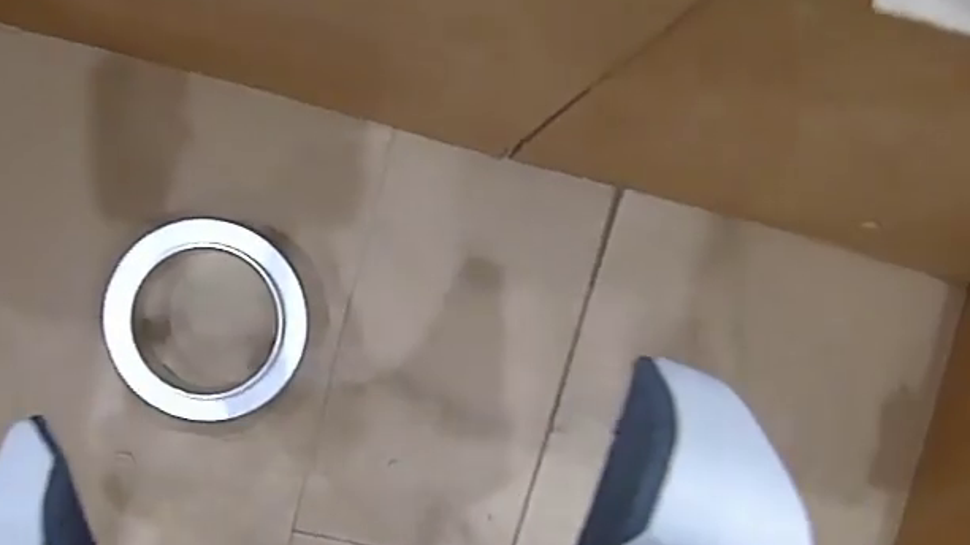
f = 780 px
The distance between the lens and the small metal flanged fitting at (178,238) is 19 cm.
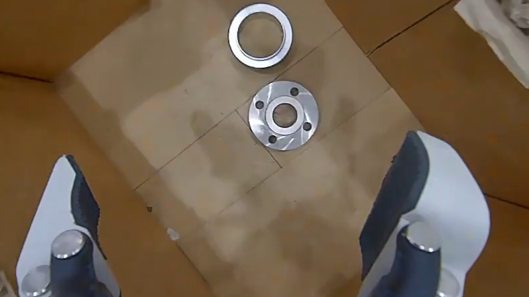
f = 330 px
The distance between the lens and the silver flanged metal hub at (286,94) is 27 cm.
